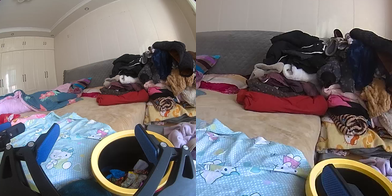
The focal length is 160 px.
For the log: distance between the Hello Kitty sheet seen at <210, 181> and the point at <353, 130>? It comes to 82.5 cm.
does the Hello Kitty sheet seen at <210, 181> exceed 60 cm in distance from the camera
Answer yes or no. No.
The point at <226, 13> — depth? Looks like 177.6 cm.
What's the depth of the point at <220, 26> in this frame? About 181.5 cm.
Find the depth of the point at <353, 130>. Around 91.5 cm.
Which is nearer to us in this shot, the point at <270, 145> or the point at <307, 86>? The point at <270, 145>.
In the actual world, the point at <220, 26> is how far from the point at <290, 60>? Just about 129.1 cm.
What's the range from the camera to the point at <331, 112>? 105.3 cm or so.
